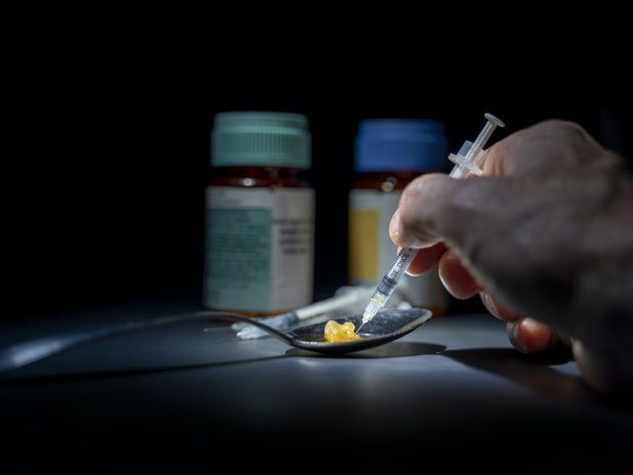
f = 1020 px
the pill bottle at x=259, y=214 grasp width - 5.4 centimeters
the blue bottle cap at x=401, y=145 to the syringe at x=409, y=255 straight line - 9.5 centimeters
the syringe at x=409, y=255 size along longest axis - 11.4 centimeters
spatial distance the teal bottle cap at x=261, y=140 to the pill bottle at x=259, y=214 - 3.8 centimeters
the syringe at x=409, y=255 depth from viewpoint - 45.9 centimeters
